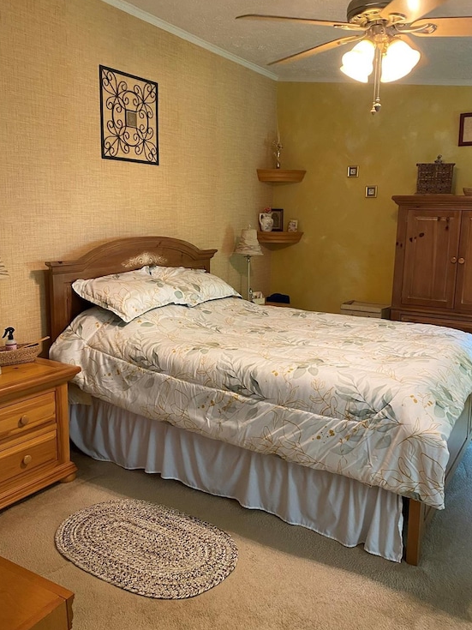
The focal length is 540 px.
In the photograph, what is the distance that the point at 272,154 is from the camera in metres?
4.97

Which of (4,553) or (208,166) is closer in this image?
(4,553)

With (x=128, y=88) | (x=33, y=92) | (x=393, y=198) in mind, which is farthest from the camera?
(x=393, y=198)

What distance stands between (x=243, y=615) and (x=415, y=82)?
13.5 feet

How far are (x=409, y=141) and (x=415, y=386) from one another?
9.86 feet

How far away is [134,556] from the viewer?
219 cm

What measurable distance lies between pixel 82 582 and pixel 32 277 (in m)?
1.65

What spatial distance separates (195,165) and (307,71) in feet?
4.47

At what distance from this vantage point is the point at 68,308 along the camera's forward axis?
10.2 feet

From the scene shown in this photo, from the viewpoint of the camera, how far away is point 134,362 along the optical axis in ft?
9.05

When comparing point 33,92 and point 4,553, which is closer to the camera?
point 4,553

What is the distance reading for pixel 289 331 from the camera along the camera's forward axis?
3115 millimetres

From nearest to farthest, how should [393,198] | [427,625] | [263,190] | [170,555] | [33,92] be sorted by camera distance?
[427,625]
[170,555]
[33,92]
[393,198]
[263,190]

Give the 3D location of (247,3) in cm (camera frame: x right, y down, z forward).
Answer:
(6, -180, 309)

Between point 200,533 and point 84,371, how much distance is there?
1083mm

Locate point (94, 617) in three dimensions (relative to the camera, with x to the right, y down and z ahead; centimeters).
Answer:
(-49, 105, 188)

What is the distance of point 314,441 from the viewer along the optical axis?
7.25ft

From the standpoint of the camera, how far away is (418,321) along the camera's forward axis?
420 cm

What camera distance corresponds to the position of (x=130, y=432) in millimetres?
2919

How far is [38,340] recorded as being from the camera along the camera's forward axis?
2880 millimetres

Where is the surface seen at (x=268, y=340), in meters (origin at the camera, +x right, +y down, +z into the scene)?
(0.18, 0.14, 2.88)

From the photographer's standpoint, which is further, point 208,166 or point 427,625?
point 208,166

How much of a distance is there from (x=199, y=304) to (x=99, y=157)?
1.11 metres
